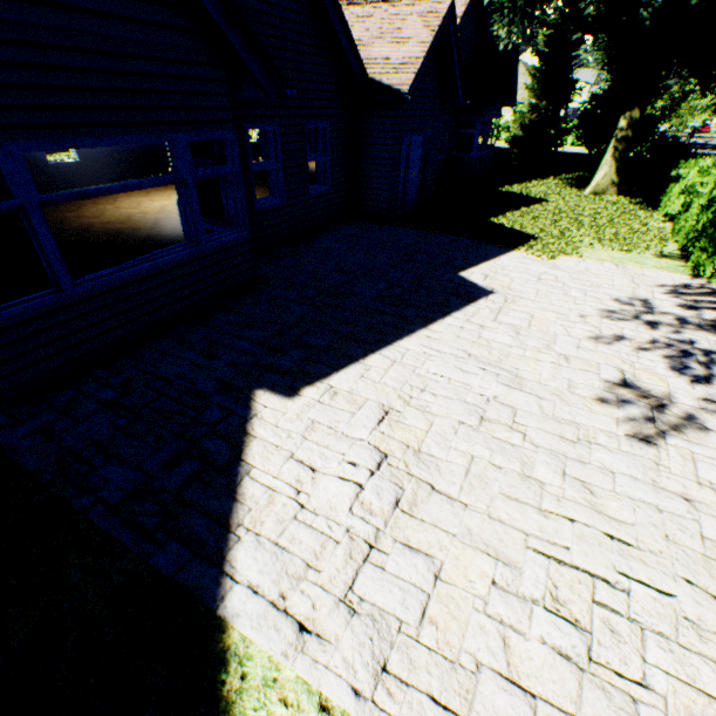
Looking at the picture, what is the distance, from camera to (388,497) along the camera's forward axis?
3439 millimetres

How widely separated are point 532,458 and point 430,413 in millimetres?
1169

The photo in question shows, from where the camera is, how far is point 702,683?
2343 millimetres

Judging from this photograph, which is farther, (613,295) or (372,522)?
(613,295)

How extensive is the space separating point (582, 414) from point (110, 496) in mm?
5070

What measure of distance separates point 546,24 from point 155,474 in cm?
2688

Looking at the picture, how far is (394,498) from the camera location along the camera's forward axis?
3.43m

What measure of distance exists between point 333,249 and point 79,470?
7.15m

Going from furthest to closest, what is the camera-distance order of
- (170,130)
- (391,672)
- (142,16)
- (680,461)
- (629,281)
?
(629,281), (170,130), (142,16), (680,461), (391,672)

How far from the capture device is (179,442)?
155 inches

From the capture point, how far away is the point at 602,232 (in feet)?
36.0

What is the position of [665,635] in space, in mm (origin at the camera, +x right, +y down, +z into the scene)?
(2134, 1930, 2561)

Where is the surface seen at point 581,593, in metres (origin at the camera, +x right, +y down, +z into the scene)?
(1.68, 1.77, 2.78)

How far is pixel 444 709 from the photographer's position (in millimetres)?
2220

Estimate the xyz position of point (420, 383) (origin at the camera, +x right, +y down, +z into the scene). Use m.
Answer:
(0.81, 0.34, 4.87)

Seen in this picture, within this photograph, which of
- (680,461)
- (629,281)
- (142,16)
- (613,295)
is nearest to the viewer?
(680,461)

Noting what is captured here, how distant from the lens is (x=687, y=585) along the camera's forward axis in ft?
9.32

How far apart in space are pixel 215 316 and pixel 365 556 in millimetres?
4661

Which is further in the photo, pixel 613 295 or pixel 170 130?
pixel 613 295

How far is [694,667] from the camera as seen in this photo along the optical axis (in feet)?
7.92

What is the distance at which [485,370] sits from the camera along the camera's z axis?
16.9 feet

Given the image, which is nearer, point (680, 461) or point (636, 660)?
point (636, 660)

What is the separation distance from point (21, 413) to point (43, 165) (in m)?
13.1
